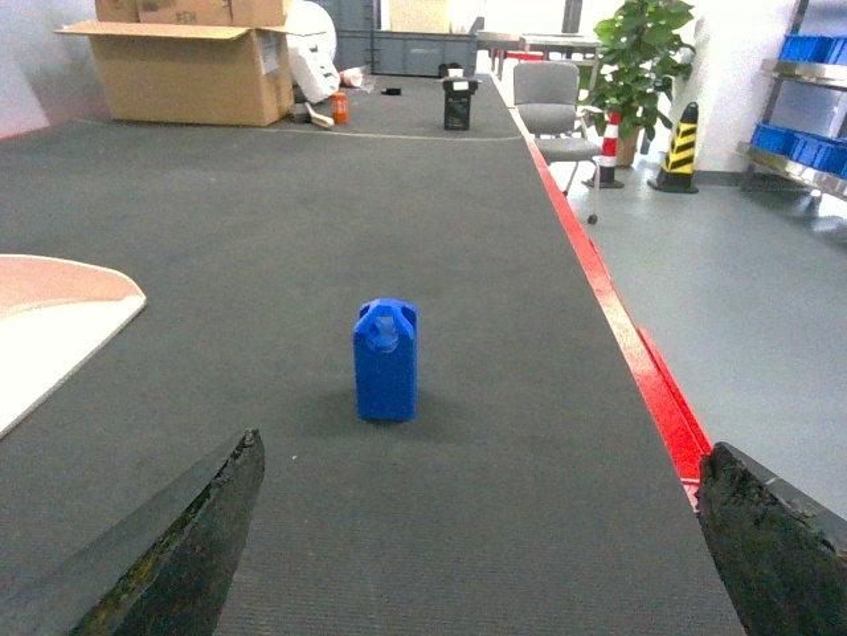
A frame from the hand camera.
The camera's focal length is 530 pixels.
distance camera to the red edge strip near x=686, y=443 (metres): 0.414
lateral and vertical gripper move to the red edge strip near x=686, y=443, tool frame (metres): right: 0.186; down: 0.214
